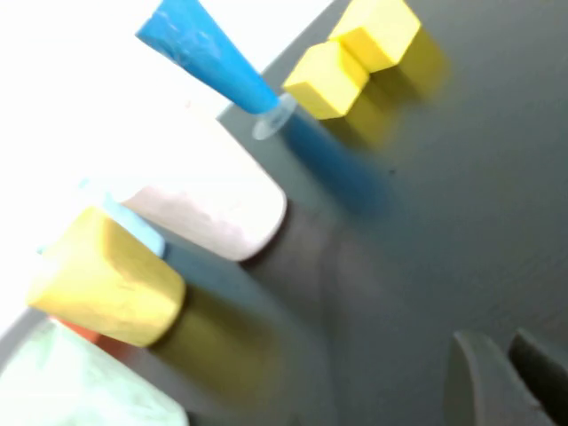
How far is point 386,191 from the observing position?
27.5 cm

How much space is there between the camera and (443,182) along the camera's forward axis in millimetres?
249

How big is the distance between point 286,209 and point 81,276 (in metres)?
0.132

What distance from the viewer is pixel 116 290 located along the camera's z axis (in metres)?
0.342

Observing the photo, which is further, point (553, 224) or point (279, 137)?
point (279, 137)

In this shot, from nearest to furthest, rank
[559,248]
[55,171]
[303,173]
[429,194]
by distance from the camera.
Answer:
[559,248], [429,194], [303,173], [55,171]

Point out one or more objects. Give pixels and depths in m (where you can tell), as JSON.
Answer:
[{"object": "blue cup", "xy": [134, 227]}, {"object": "green cup", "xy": [80, 386], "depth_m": 0.234}, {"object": "pink cup", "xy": [213, 213], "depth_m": 0.306}]

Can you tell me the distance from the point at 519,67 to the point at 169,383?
0.257m

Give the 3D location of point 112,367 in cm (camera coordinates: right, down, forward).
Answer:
(-7.8, 7.1, 25.7)

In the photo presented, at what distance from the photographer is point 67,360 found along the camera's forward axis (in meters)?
0.236

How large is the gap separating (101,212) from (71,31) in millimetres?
295

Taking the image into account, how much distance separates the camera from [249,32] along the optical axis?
56.7 centimetres

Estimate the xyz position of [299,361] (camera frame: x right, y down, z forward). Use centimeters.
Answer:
(1.0, 6.6, 24.8)

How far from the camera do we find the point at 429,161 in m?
0.265

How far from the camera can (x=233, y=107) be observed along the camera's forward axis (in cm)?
55.2

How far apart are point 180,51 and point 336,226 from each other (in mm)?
193

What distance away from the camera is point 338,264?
269 millimetres

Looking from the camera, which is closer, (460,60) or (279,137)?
(460,60)
